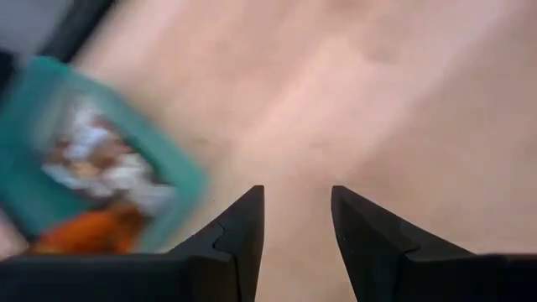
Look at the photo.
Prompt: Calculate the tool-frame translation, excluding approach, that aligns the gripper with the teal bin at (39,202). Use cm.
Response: It's 23.7 centimeters left and 8.0 centimeters down in the gripper's frame.

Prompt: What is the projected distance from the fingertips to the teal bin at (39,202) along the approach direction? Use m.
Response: Around 0.135 meters forward.

